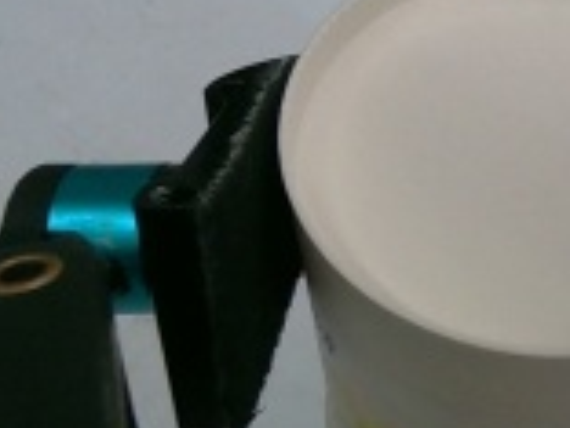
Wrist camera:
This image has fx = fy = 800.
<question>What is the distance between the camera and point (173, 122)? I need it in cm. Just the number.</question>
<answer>34.9</answer>
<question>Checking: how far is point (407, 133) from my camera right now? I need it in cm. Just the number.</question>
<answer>9.5</answer>
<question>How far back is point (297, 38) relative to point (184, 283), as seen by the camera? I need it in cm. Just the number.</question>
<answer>27.7</answer>
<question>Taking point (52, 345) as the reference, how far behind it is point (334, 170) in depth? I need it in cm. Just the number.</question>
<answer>2.7</answer>
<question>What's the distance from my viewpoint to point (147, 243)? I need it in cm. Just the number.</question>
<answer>8.2</answer>
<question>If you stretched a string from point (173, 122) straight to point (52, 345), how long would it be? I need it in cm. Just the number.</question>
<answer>28.8</answer>
